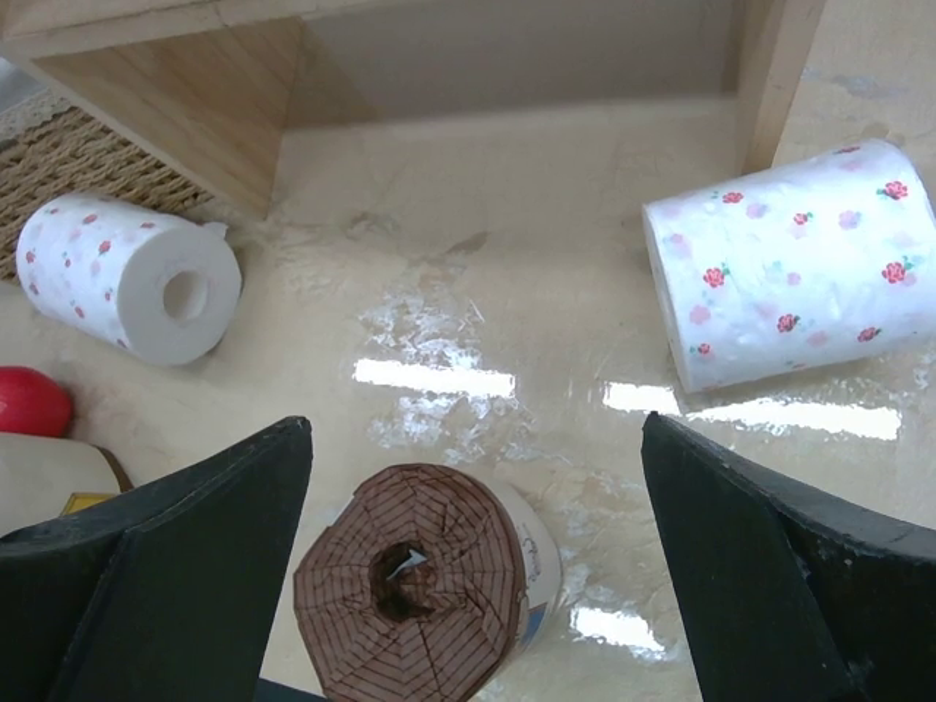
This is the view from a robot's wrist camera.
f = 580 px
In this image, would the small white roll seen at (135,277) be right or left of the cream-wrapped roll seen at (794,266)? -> Left.
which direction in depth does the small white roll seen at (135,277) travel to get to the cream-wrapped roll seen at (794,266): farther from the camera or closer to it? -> Closer.
